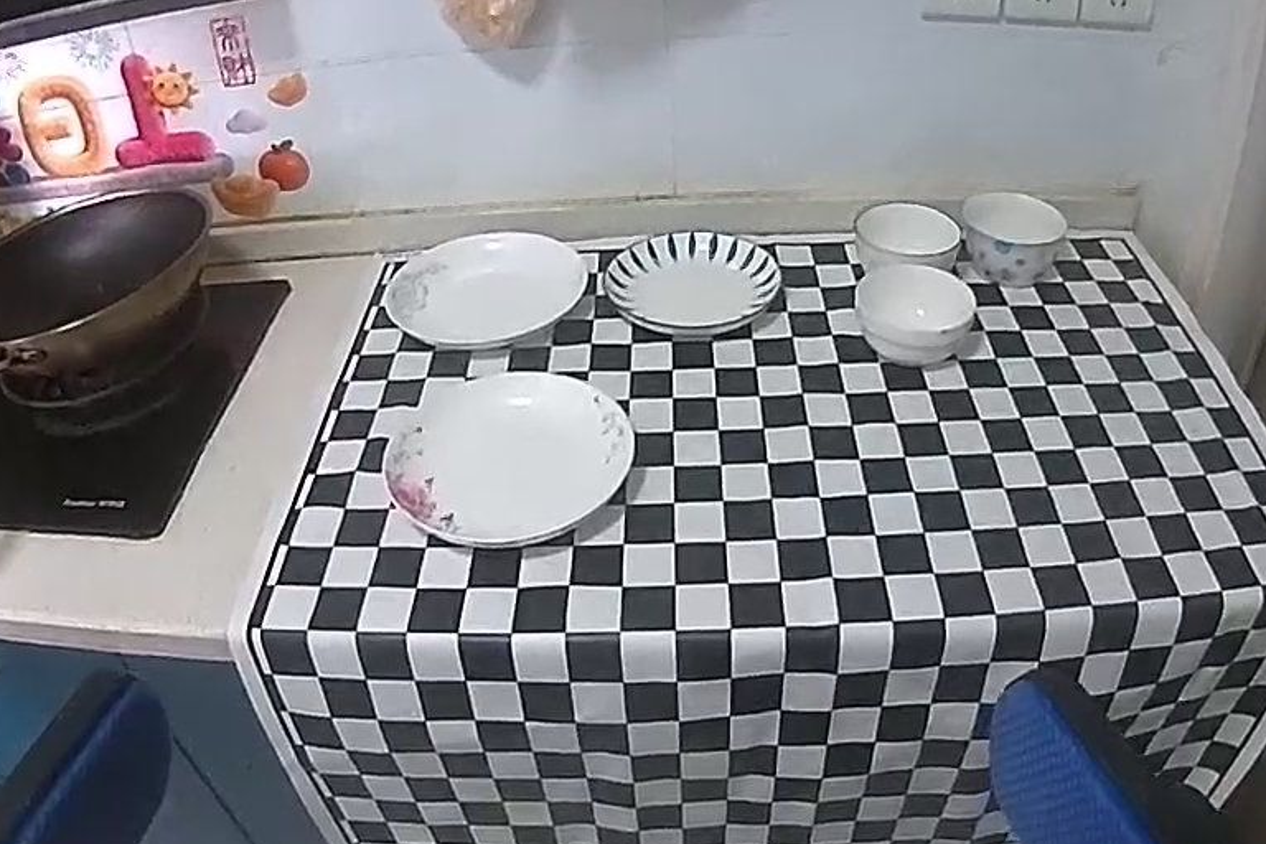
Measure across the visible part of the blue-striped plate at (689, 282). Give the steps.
Physical size ≈ 16.9 cm
Edges: (602, 285), (780, 285)
Apparent size = 780 - 602 = 178 px
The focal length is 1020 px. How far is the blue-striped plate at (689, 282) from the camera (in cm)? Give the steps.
Depth = focal length · physical size / apparent size = 1020 · 16.9 / 178 = 96.8 cm
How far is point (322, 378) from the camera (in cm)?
90.7
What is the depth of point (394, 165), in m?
1.036
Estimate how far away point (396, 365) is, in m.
0.905
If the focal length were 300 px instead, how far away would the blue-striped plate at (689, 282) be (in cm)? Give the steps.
Depth = focal length · physical size / apparent size = 300 · 16.9 / 178 = 28.5 cm
